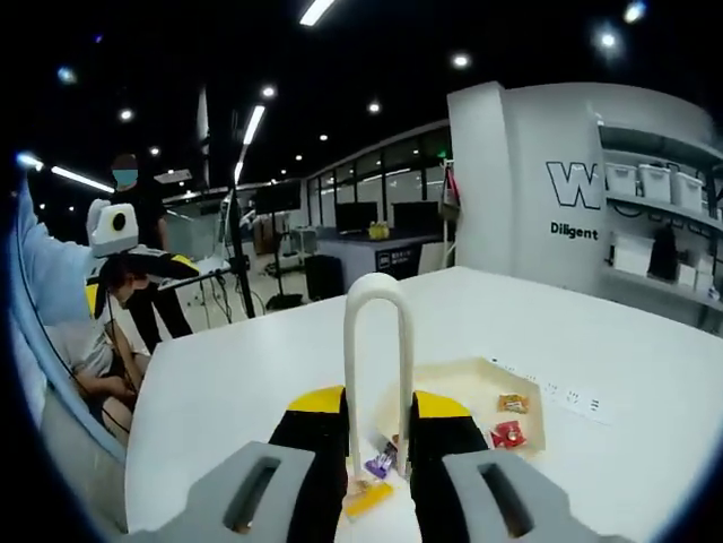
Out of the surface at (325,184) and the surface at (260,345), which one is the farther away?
The surface at (325,184)

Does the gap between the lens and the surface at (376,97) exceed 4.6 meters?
No

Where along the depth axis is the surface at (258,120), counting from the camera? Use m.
Around 2.52 meters

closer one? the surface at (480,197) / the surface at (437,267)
The surface at (480,197)

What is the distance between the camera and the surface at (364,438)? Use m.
Around 0.24 meters

